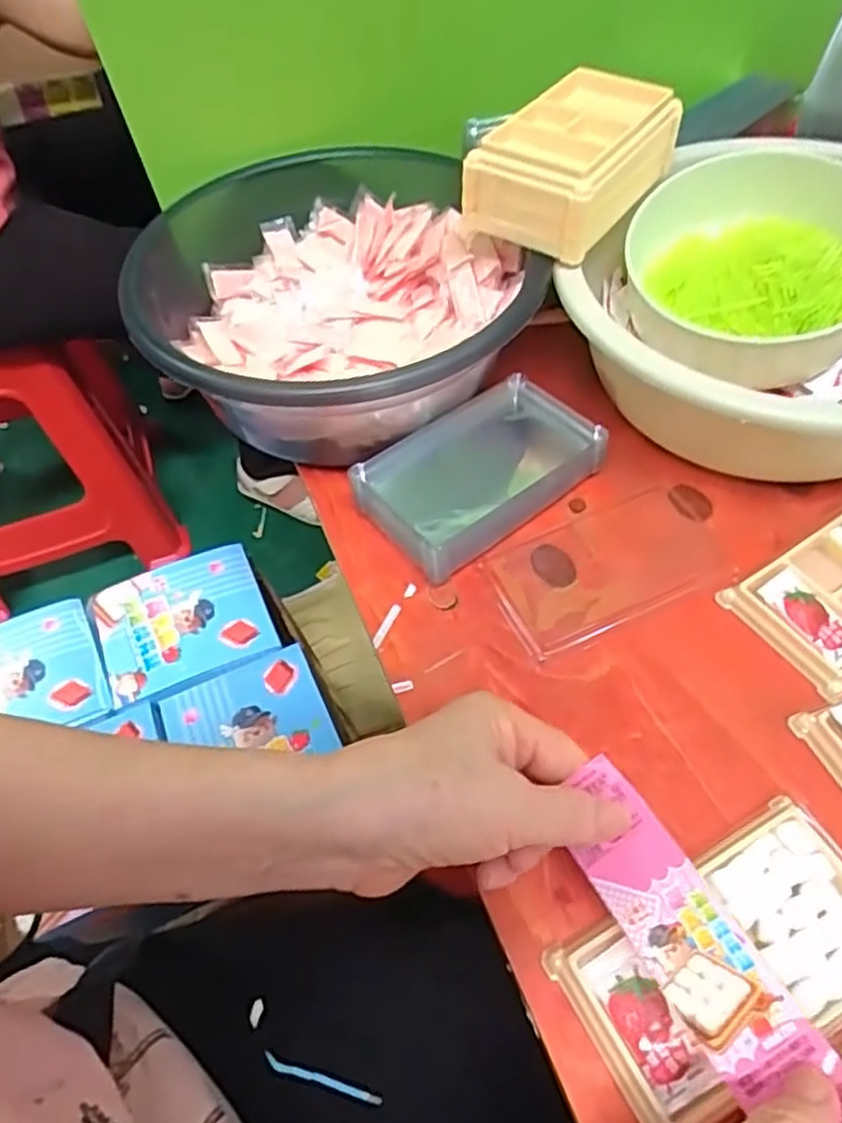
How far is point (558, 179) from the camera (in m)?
0.43
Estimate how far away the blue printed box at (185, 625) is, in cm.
74.7
